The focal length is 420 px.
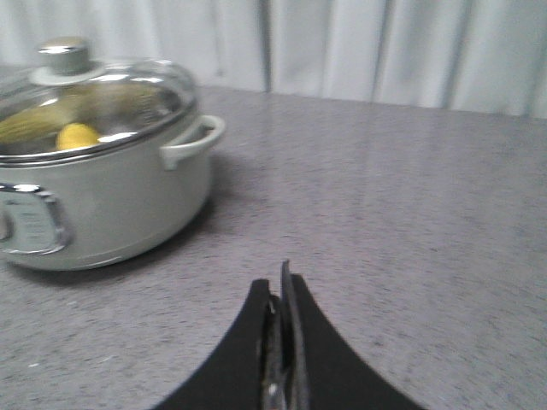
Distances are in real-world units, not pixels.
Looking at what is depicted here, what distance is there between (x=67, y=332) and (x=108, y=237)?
3.41 inches

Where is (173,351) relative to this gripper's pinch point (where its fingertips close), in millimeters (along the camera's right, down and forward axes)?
(-83, 97, 232)

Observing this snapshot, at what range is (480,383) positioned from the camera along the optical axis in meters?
0.32

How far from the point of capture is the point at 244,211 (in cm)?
50.1

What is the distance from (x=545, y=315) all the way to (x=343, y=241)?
189 mm

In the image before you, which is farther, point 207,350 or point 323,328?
point 207,350

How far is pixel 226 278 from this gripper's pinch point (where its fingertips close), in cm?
30.5

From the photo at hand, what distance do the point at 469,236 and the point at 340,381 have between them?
0.43 meters

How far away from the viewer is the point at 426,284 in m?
0.40

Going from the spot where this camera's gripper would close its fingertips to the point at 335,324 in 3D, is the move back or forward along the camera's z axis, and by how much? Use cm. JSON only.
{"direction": "forward", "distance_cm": 24.9}

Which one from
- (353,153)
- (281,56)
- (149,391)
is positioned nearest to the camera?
(149,391)

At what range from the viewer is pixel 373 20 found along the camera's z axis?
2.185 feet

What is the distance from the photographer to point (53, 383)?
330 millimetres

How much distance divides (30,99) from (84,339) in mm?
290

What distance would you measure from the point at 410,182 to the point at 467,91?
25.4cm

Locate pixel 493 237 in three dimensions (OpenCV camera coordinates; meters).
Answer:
(0.236, 0.045, 0.449)

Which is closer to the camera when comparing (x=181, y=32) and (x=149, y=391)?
(x=149, y=391)

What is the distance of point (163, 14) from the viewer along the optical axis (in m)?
0.77

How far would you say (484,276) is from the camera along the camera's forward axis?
1.329 ft

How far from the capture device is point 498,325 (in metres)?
0.36

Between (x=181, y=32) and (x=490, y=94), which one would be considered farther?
(x=181, y=32)

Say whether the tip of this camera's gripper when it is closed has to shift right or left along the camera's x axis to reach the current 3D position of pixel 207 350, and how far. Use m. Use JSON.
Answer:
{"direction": "left", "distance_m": 0.055}

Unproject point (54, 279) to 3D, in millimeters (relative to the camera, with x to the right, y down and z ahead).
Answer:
(-215, 84, 422)

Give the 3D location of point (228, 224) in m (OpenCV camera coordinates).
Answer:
(-0.048, 0.033, 0.482)

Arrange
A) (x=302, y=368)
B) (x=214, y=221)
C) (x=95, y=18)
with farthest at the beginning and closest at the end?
(x=95, y=18) → (x=214, y=221) → (x=302, y=368)

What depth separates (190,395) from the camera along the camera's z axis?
6.5 cm

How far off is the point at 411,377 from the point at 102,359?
0.803 ft
